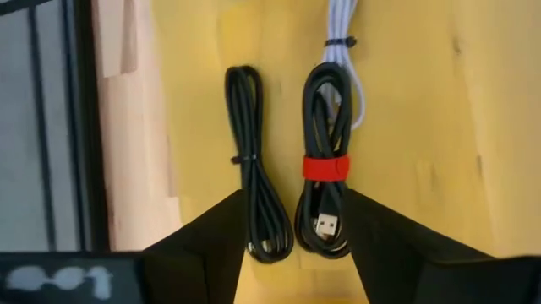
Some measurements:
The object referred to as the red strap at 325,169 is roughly 2.8 cm long.
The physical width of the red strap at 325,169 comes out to 1.4 cm.
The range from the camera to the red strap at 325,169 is 15.8 cm.
